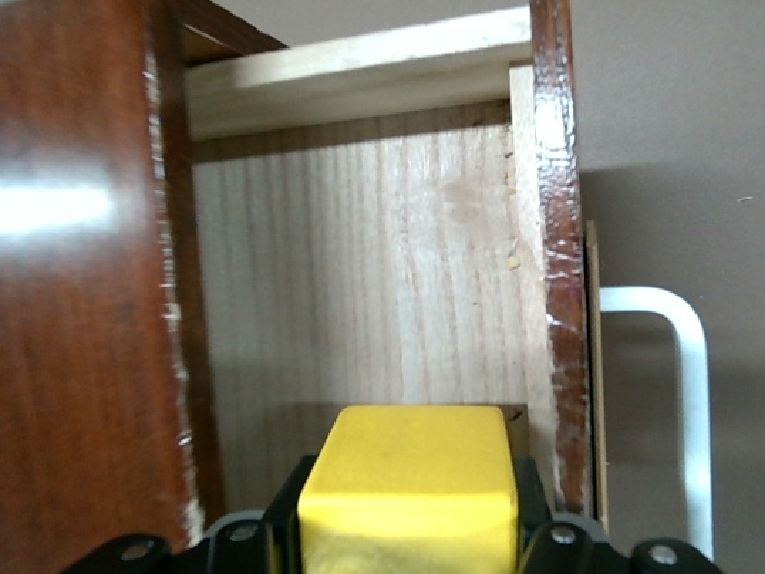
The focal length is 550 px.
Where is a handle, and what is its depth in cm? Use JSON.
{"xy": [629, 299], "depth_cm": 16.7}
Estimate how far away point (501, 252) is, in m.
0.199
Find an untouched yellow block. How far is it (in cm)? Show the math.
Pixel: (407, 502)
Edge pixels: (299, 516), (516, 516)
Size in the image = 516 - 299 = 217 px
Real size: about 5.0 cm
Distance from the camera = focal length * real size / size in the image = 550 * 5.0 / 217 = 12.7 cm
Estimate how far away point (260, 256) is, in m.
0.227
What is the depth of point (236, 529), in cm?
11.6
